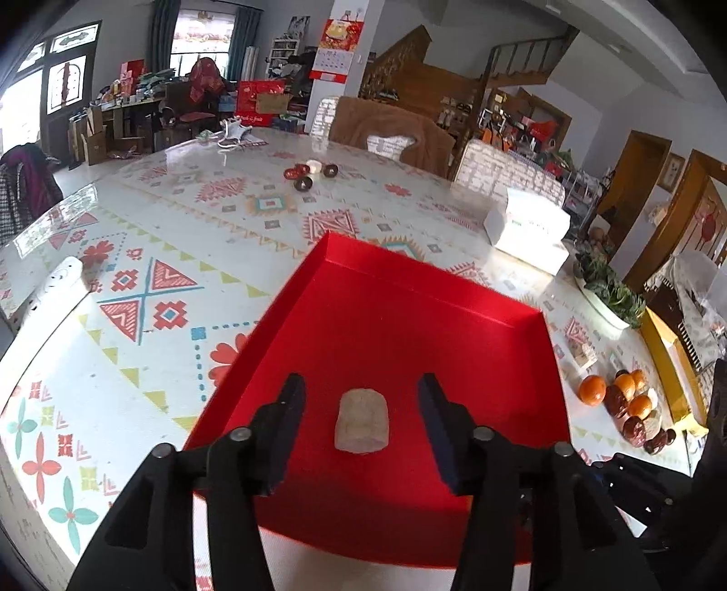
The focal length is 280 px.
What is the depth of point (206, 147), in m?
0.482
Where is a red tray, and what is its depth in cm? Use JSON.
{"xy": [536, 363], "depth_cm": 22.4}
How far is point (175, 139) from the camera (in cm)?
212.8
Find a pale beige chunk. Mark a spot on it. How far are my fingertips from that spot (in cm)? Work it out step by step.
Where the fingertips would meet: pixel (362, 379), depth ≈ 13.1 cm
Pale beige chunk: pixel (362, 427), depth ≈ 13.8 cm
Forward = object depth − fingertip depth = 13.8 − 13.1 = 0.7 cm
Right of the fingertips ≈ 0.0 cm
Down from the fingertips ≈ 2.9 cm
Total distance = √(forward² + right² + down²) = √(0.7² + 0.0² + 2.9²) = 3.0 cm
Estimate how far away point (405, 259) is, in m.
0.251
